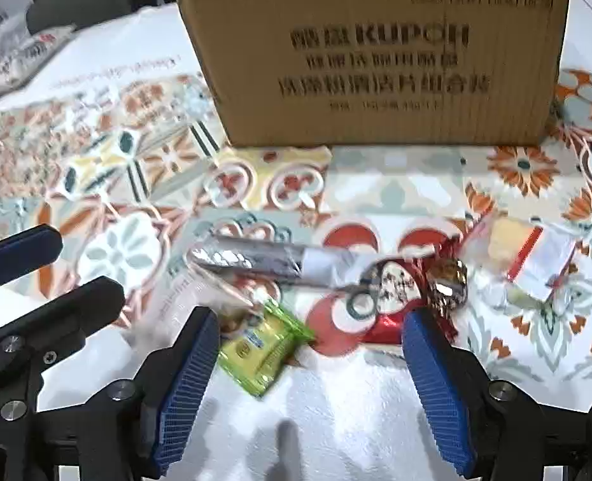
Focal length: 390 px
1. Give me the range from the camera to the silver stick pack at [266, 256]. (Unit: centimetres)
21.4cm.
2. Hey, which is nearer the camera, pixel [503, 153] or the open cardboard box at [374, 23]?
The open cardboard box at [374, 23].
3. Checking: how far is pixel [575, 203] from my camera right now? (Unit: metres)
0.205m.
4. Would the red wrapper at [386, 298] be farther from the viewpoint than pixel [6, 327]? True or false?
True.
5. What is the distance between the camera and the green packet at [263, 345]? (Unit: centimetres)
18.7cm.
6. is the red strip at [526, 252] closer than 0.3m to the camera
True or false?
True.
